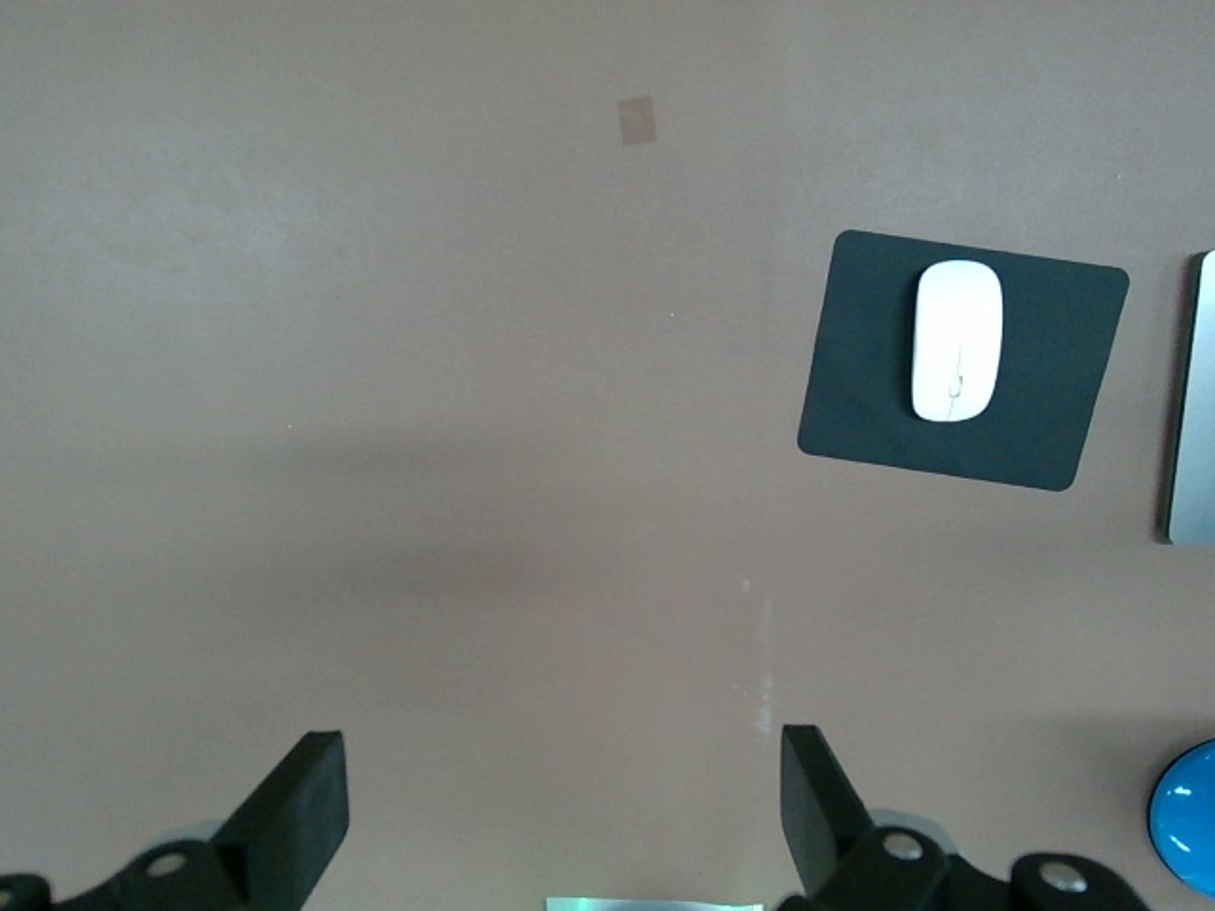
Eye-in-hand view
(1) Tell me the actual length of the mouse at x=955, y=336. [m] Leave out the unit.
Solution: 0.110
(2) i wonder if the mouse at x=955, y=336 is wider than 0.035 meters
Solution: yes
